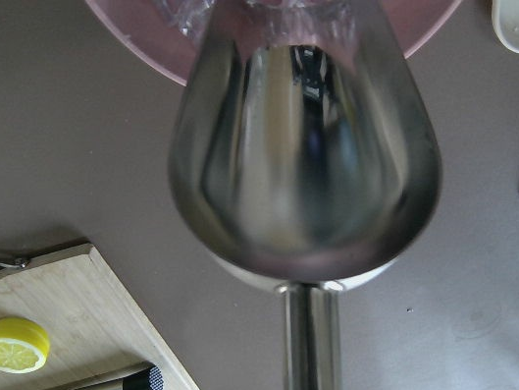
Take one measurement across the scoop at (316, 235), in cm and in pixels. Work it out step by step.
Real span ≈ 5.7 cm
Endpoints: (197, 235), (415, 235)
Span in pixels = 415 − 197 = 218 px
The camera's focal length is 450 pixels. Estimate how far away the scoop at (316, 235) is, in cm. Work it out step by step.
Depth = focal length × real span ÷ span in pixels = 450 × 5.7 ÷ 218 = 11.8 cm
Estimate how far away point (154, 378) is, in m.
0.493
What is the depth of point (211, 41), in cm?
13.3
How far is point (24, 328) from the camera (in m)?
0.432
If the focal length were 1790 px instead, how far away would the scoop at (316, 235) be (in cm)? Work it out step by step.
Depth = focal length × real span ÷ span in pixels = 1790 × 5.7 ÷ 218 = 46.8 cm
